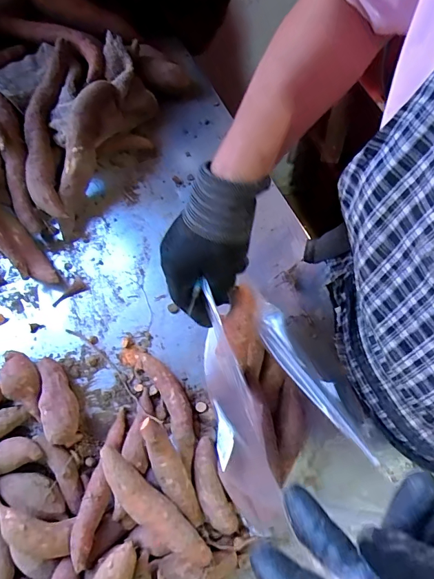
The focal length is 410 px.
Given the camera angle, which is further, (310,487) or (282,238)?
(282,238)

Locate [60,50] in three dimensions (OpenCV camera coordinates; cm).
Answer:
(-19.9, -30.3, 52.3)

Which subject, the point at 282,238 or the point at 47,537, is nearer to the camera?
the point at 47,537

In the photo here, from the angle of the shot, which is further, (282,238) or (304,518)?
(282,238)

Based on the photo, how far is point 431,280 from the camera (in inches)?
9.42

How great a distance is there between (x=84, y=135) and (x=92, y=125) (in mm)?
21

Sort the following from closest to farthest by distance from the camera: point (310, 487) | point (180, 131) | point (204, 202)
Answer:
point (204, 202), point (310, 487), point (180, 131)

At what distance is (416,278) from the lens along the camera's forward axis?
0.828ft

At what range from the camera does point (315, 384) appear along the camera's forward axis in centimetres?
33.1

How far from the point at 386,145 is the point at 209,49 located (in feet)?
1.826

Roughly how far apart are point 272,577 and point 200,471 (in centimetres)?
21.5

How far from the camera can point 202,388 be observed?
0.470m

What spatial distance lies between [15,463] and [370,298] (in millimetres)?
383

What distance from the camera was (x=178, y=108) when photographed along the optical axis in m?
0.581

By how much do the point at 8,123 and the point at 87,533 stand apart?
18.35 inches

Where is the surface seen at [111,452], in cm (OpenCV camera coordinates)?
(-10.2, 15.8, 39.9)

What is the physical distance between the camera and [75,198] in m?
0.518

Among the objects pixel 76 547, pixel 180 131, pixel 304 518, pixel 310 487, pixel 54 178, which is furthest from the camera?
pixel 180 131

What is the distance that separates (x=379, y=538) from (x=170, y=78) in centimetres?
56.0

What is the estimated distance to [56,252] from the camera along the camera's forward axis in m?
0.531

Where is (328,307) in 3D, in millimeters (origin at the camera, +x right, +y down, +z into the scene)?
(136, 21, 503)

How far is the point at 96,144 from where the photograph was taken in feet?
1.752

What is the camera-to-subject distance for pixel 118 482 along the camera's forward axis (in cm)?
38.4
